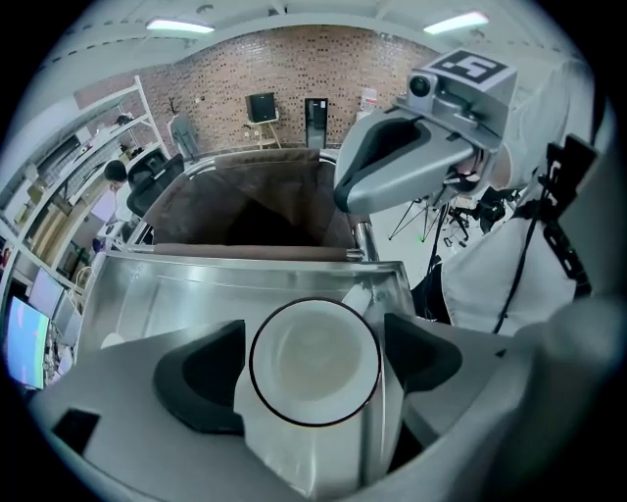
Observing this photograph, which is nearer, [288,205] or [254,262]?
[254,262]

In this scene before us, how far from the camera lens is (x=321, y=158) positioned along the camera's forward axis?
0.314 metres

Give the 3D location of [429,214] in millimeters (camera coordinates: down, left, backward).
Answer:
(-455, -1561, -1658)

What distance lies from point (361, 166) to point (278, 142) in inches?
128.92

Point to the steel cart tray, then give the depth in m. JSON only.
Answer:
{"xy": [186, 286], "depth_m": 0.177}

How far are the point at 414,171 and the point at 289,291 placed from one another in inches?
6.58

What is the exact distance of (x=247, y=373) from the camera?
0.433 ft

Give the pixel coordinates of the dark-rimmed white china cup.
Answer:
[313, 365]

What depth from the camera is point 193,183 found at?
0.307 m

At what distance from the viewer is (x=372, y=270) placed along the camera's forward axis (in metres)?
0.117

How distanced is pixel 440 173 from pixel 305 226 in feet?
1.405

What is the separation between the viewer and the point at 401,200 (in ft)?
0.288

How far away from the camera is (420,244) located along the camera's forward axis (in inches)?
56.99

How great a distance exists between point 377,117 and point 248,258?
0.190m

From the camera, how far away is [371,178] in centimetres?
8.1

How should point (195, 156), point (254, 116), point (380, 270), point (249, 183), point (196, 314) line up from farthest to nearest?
point (195, 156) > point (254, 116) > point (249, 183) > point (196, 314) > point (380, 270)

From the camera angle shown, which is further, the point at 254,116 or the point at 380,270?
the point at 254,116

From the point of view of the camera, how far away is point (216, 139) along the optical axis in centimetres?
239.3

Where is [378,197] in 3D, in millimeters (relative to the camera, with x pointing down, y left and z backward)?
(-31, -40, -83)
